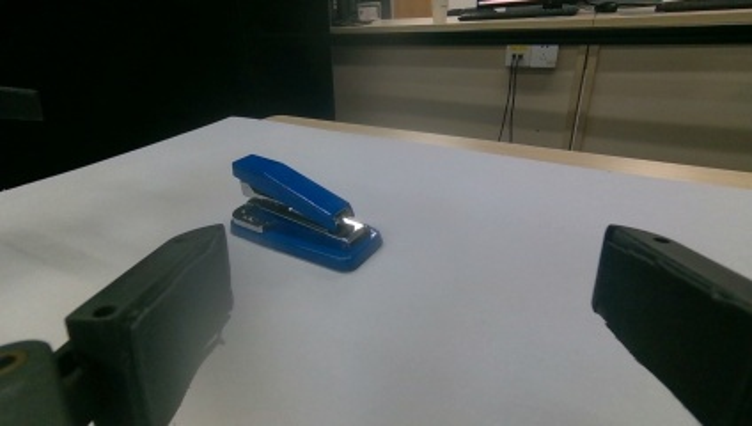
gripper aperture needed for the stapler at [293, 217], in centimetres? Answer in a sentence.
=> Side to side, the width of the stapler at [293, 217] is about 6cm.
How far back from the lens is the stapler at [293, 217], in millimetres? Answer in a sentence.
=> Seen from the camera, the stapler at [293, 217] lies at a depth of 304mm.
